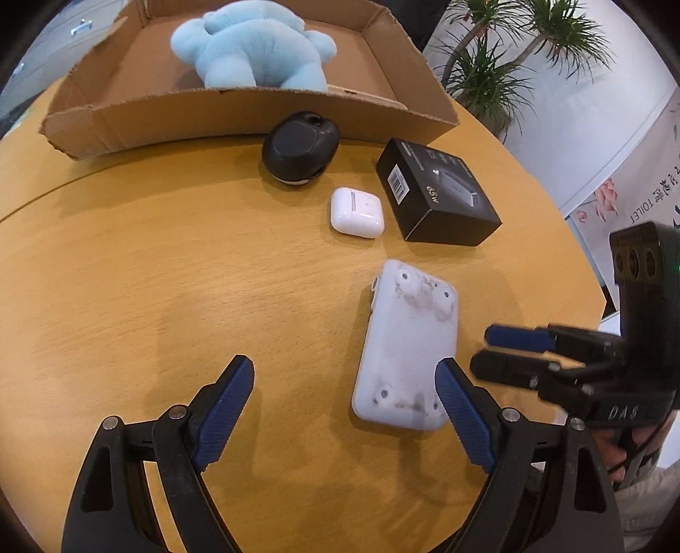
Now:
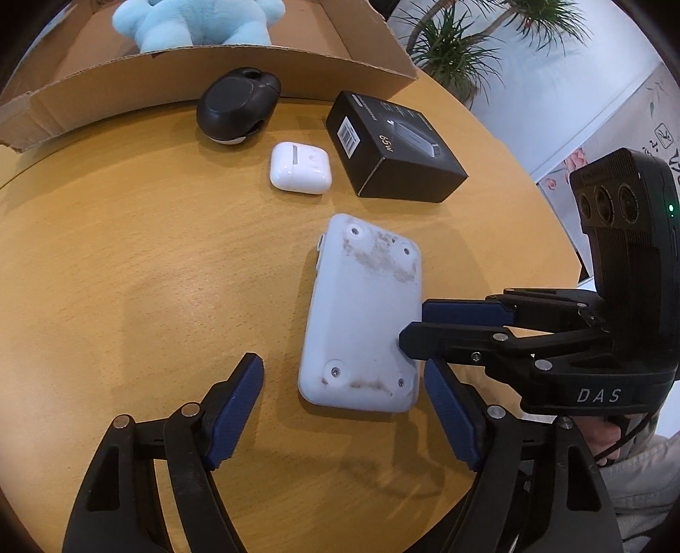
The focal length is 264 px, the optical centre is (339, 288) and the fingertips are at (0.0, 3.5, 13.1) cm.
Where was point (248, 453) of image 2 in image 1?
[299, 458]
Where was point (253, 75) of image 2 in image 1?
[314, 120]
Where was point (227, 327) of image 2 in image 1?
[292, 350]
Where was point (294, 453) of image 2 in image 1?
[340, 461]
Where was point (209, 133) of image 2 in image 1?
[275, 173]
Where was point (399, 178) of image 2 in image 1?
[442, 225]
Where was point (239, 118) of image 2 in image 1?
[304, 163]
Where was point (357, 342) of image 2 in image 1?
[404, 369]
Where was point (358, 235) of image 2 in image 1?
[407, 279]
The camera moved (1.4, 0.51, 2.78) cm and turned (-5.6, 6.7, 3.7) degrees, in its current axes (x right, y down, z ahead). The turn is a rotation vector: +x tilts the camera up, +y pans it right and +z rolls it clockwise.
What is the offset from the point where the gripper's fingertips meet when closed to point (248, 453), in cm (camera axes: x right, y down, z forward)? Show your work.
Match in image 1: (299, 458)
Lens distortion: too large to triangulate
Estimated depth ≈ 11.1 cm
Right of the camera ≈ -4.7 cm
Down from the camera ≈ 8.5 cm
From the fingertips = (right, down, depth) - fingertips = (-4.7, 8.5, 11.1) - (0.0, 3.5, 13.1) = (-4.7, 5.0, -2.0) cm
Would the fingertips close on that exact spot? no
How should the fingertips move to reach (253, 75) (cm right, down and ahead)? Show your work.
Match in image 1: (314, 120)
Lens distortion: too large to triangulate
Estimated depth ≈ 14.2 cm
Right of the camera ≈ -6.5 cm
Down from the camera ≈ -16.1 cm
From the fingertips = (right, down, depth) - fingertips = (-6.5, -16.1, 14.2) - (0.0, 3.5, 13.1) = (-6.5, -19.6, 1.1) cm
Would the fingertips close on that exact spot? no
